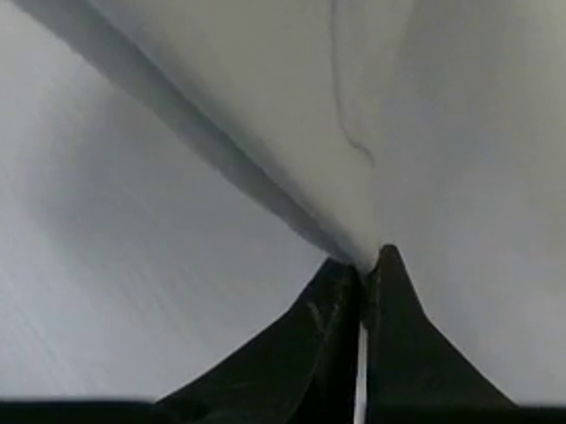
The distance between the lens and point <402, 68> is thirty-four centimetres.
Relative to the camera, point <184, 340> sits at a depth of thirty-four centimetres.
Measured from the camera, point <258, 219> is thirty-four centimetres away.
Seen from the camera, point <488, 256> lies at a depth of thirty-two centimetres.
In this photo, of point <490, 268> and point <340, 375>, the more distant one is point <490, 268>.
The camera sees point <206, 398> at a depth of eight centimetres.
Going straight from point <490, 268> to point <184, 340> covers thirteen centimetres.
